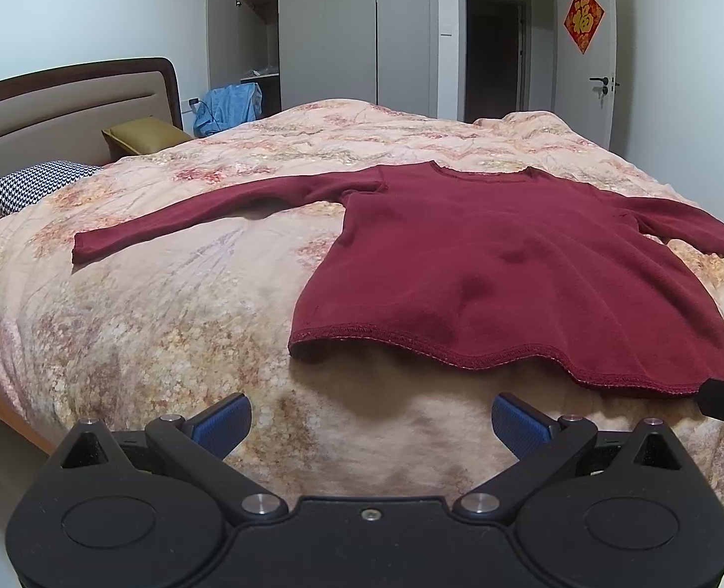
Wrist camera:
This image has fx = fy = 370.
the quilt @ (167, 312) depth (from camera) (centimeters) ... 28
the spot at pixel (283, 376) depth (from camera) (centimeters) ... 23
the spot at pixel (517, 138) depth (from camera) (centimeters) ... 109
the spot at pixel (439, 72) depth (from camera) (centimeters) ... 258
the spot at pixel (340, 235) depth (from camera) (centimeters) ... 35
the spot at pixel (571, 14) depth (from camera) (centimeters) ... 187
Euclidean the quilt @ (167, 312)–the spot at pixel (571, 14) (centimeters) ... 317
